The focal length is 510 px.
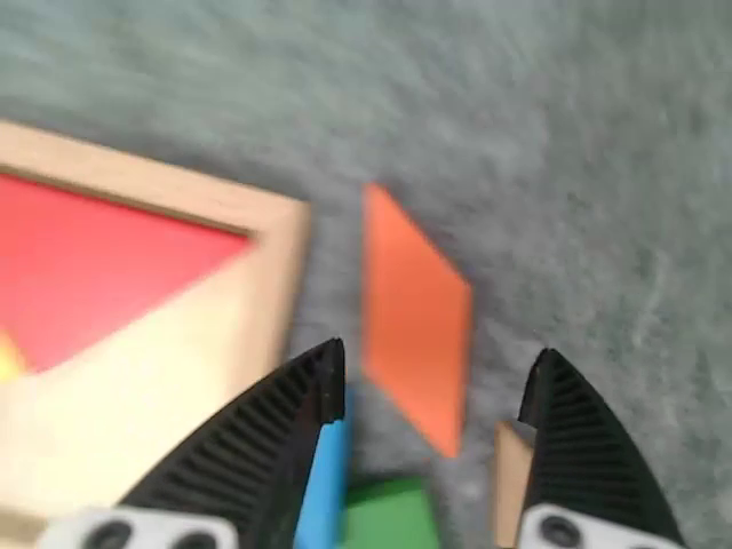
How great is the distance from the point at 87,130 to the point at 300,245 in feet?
0.200

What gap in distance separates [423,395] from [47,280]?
0.101m

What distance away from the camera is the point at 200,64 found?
0.128 m

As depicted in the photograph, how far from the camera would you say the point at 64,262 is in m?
0.131

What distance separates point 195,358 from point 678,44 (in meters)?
0.147

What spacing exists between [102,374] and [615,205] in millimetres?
145

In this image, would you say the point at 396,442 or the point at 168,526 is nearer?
the point at 168,526

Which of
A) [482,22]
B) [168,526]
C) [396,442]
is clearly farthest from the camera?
[396,442]

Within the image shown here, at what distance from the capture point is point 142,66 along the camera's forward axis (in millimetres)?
128

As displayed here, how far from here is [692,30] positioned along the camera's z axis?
0.405 ft

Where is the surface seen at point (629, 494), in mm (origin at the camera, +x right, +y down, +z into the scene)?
(39, 34, 81)

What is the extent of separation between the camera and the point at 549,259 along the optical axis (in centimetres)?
13.5

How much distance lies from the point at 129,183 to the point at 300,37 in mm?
55

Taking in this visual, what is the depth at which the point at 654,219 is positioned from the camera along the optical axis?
0.436 feet

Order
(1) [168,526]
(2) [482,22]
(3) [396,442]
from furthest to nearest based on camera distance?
1. (3) [396,442]
2. (2) [482,22]
3. (1) [168,526]

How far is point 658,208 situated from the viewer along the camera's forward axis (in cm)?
13.2

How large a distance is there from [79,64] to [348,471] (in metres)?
0.129

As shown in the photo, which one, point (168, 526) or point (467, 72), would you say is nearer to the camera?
point (168, 526)

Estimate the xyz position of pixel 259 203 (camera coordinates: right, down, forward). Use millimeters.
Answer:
(-29, -18, 127)

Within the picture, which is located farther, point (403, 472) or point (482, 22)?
point (403, 472)

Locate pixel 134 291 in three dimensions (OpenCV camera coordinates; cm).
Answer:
(-6.2, 0.4, 13.2)

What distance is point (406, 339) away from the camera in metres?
0.133

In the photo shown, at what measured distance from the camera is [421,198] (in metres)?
0.133
